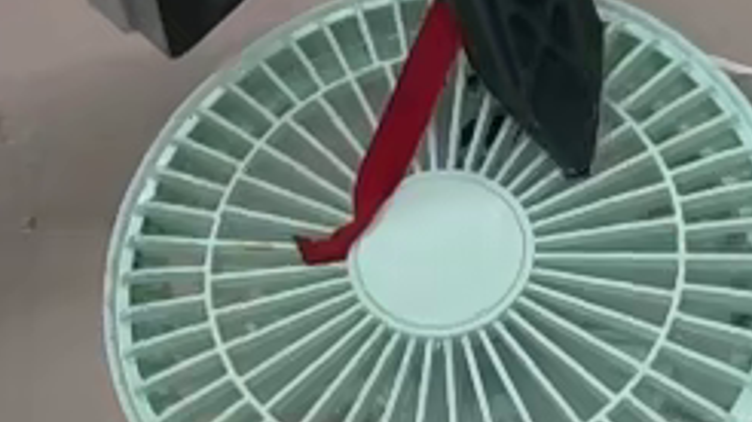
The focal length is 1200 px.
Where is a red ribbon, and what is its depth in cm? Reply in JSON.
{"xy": [414, 102], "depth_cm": 23.4}
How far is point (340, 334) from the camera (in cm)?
22.7
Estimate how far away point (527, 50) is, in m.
0.223
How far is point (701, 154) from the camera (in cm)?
22.9
